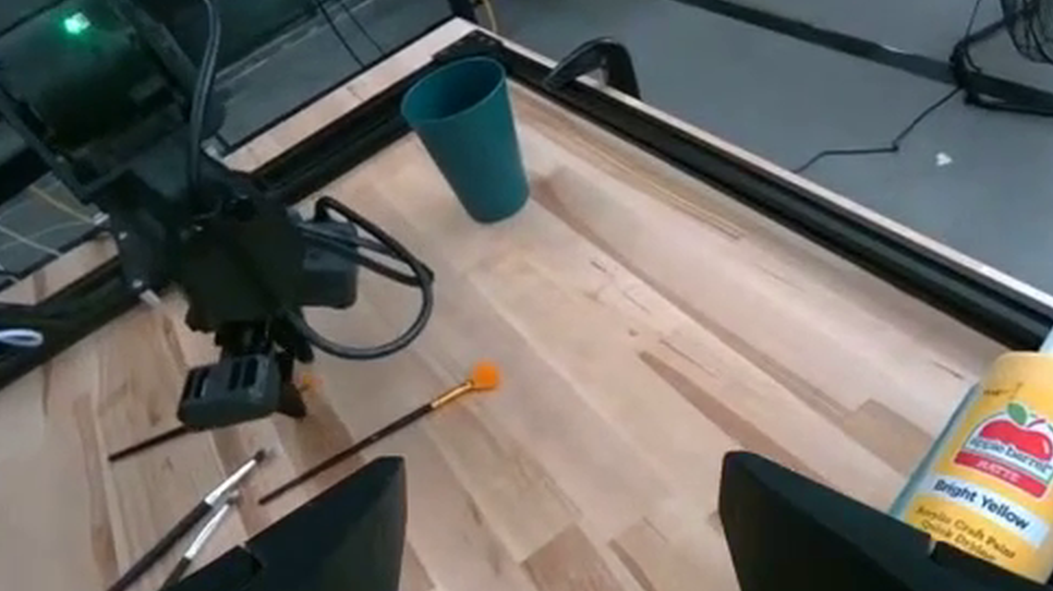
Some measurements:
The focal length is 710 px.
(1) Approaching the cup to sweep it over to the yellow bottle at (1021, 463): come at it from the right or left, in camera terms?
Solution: left
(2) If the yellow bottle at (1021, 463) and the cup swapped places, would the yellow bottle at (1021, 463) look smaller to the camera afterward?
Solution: yes
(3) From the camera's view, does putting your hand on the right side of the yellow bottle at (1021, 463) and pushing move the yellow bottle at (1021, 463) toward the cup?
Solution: yes
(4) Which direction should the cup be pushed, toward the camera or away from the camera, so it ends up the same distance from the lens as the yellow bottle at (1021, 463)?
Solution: toward the camera
